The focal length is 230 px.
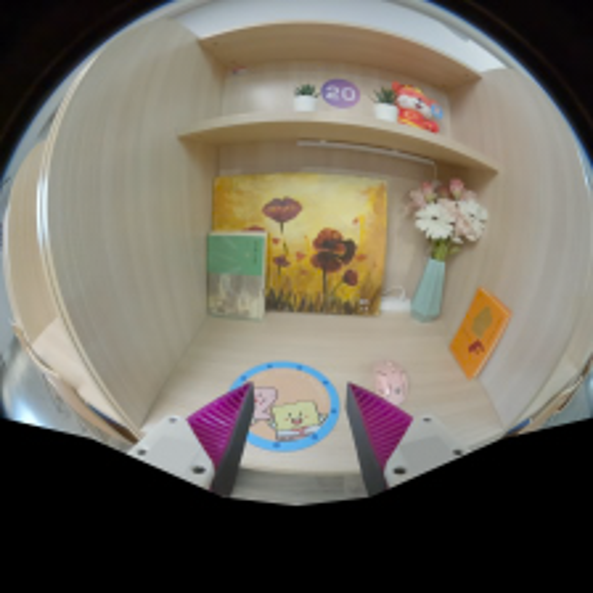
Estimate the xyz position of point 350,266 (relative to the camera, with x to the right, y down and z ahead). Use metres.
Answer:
(0.149, -0.082, 0.629)

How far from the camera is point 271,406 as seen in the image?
0.40 metres

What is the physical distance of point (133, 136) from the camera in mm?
226

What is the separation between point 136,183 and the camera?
28.0cm

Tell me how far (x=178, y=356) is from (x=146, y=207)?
345 mm

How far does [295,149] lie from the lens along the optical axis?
57.4 centimetres

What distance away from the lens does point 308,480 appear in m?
0.82

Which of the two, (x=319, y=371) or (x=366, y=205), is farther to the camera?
(x=366, y=205)

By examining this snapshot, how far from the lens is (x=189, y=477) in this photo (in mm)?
54

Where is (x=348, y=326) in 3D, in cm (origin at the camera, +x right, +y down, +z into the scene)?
(14.2, 8.6, 62.9)

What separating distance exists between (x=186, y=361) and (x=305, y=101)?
0.63 meters

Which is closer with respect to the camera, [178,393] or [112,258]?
[112,258]

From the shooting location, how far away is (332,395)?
42.1 cm

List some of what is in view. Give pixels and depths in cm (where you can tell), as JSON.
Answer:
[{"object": "shelf", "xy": [305, 131], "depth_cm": 42.0}, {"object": "round purple clock-like disc", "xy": [340, 93]}, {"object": "small plant", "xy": [305, 96]}, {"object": "mouse", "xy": [390, 379], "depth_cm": 40.7}, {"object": "orange card", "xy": [480, 332], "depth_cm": 40.6}, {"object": "light blue vase", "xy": [430, 284], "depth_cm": 58.1}]

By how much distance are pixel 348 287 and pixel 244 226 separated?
1.119 ft

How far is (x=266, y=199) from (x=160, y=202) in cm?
30.8

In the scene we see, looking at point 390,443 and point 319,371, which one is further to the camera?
point 319,371

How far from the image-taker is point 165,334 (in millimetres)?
436
